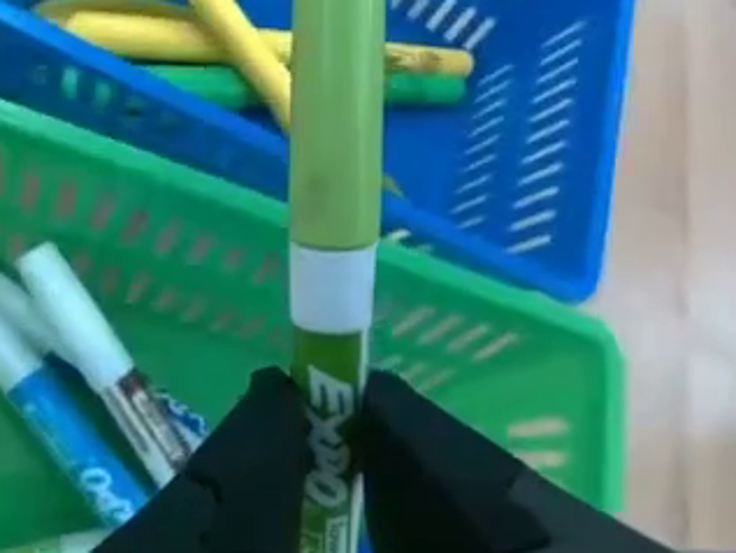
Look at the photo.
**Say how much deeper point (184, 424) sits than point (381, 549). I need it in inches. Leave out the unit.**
2.7

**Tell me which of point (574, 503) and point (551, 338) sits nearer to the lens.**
point (574, 503)

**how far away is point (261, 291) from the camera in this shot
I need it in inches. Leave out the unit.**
6.3

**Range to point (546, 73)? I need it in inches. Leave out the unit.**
8.7

